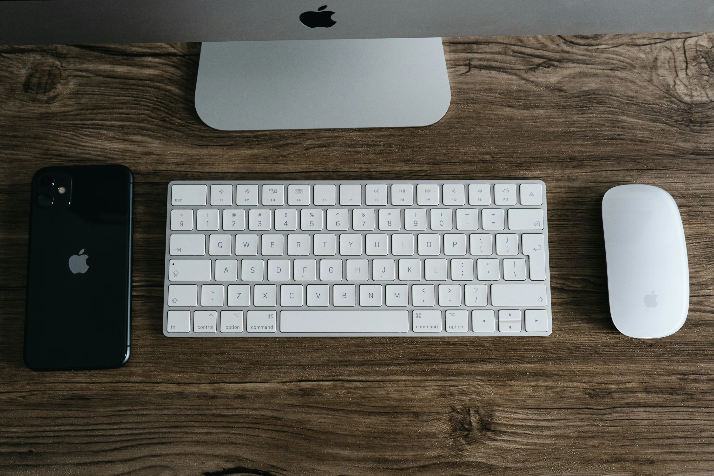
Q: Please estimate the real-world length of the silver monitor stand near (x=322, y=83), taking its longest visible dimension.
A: ~192 millimeters
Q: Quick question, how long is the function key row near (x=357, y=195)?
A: ~273 millimeters
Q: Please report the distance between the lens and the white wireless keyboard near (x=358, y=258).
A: ~418 millimeters
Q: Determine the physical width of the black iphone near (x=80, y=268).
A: ~75 millimeters
